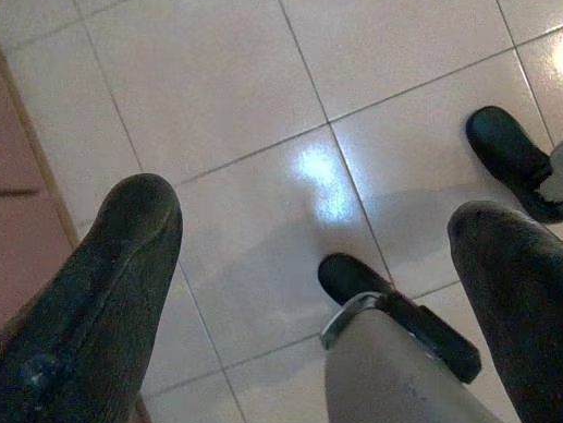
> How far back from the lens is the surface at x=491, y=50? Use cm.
60.0 centimetres
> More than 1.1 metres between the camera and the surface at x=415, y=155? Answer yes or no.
no
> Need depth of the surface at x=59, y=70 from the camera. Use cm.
63.1 centimetres
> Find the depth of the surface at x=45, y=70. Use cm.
63.1 centimetres
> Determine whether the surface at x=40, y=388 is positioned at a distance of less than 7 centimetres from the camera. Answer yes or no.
yes
